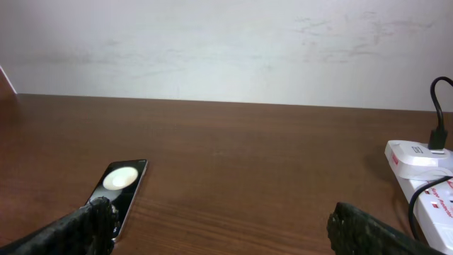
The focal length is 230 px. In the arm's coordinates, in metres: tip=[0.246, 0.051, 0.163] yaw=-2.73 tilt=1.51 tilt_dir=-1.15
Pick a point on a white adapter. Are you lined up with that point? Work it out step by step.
White adapter: at (419, 165)
Spot straight below the gripper: below the image
Error right in the image ≈ 0.238 m
Error up in the image ≈ 0.170 m
Image right, in the arm's axes = (cos(yaw), sin(yaw)) = (cos(-2.73), sin(-2.73)) = (-0.916, -0.400)
Image up, in the arm's axes = (-sin(yaw), cos(yaw)) = (0.400, -0.916)
Move = error right × image right + error up × image up = 0.238 × (-0.916, -0.400) + 0.170 × (0.400, -0.916) = (-0.150, -0.251) m
Target = tip + move = (0.246, 0.051) + (-0.150, -0.251) = (0.096, -0.200) m
Length of the move = √((-0.150)² + (-0.251)²) = 0.292 m
Lined up (within 0.02 m)? 0.292 ≥ 0.02, so no
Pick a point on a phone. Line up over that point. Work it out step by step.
Phone: at (118, 184)
Spot straight below the gripper: below the image
Error right in the image ≈ -0.187 m
Error up in the image ≈ 0.211 m
Image right, in the arm's axes = (cos(yaw), sin(yaw)) = (cos(-2.73), sin(-2.73)) = (-0.916, -0.400)
Image up, in the arm's axes = (-sin(yaw), cos(yaw)) = (0.400, -0.916)
Move = error right × image right + error up × image up = -0.187 × (-0.916, -0.400) + 0.211 × (0.400, -0.916) = (0.256, -0.118) m
Target = tip + move = (0.246, 0.051) + (0.256, -0.118) = (0.502, -0.067) m
Length of the move = √(0.256² + (-0.118)²) = 0.282 m
Lined up to begin with (within 0.02 m)? 0.282 ≥ 0.02, so no
